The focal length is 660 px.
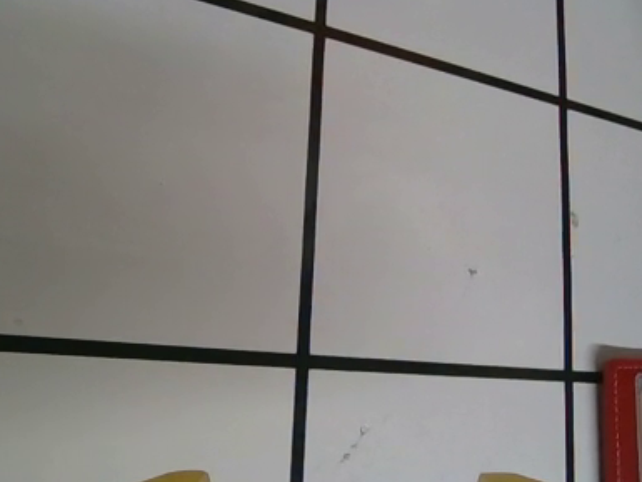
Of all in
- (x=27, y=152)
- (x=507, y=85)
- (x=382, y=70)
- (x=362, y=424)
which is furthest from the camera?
(x=507, y=85)

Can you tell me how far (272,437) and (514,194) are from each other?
0.382 ft

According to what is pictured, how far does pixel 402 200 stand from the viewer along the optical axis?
20.5cm

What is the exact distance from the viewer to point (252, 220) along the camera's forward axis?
0.18m

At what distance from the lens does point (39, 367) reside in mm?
154

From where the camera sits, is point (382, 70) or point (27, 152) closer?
point (27, 152)

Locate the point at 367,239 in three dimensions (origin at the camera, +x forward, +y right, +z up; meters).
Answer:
(0.198, 0.014, 0.000)

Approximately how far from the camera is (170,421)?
6.46 inches

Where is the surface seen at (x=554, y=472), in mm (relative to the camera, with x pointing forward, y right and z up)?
(213, 77, -77)

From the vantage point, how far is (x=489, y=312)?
0.21 metres

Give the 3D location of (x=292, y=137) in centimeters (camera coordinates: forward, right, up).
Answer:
(19.3, -0.8, 3.0)

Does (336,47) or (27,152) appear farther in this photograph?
(336,47)

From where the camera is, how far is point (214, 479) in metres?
0.17

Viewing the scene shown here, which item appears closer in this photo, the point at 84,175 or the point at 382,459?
the point at 84,175

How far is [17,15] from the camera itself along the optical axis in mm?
166

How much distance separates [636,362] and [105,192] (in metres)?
0.19

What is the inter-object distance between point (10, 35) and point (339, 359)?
11.9 centimetres

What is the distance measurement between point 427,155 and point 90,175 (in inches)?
4.06

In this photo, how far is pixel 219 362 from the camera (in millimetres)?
172

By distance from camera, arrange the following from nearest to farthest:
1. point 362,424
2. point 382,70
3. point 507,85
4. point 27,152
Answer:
point 27,152 < point 362,424 < point 382,70 < point 507,85

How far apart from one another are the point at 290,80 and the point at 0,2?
0.254 ft

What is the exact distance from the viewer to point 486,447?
20.3 centimetres

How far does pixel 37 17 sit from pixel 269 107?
0.06 m
